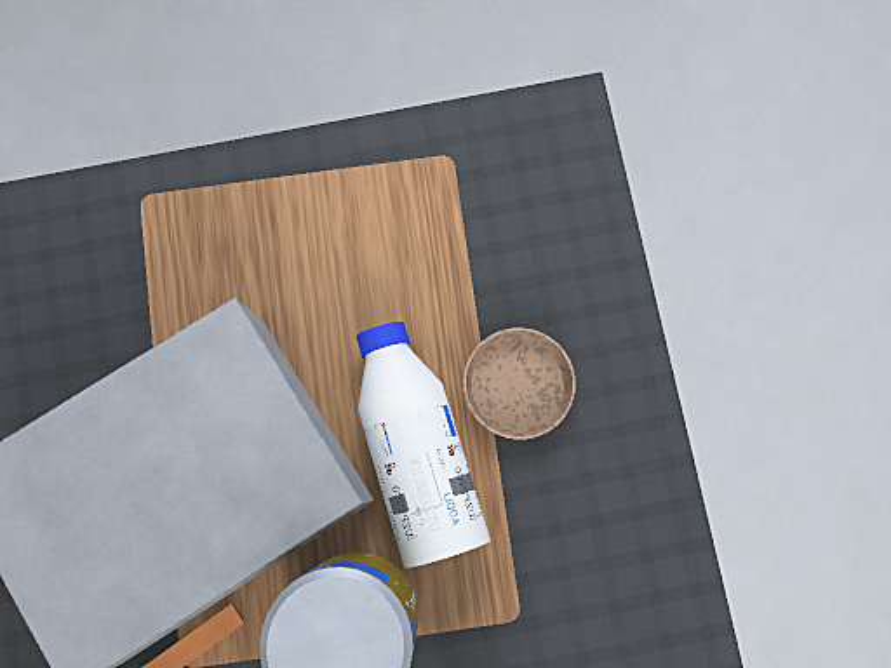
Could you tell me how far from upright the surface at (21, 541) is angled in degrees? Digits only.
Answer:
90
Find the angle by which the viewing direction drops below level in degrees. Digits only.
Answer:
81
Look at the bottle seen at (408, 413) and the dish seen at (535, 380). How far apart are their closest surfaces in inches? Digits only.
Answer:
0.5
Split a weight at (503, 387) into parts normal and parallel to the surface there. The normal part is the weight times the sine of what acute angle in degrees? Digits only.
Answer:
90
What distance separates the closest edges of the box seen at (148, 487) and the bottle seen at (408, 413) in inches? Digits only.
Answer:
0.3
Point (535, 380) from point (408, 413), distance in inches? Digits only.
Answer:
3.7
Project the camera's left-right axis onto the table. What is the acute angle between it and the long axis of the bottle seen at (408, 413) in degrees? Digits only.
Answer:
73
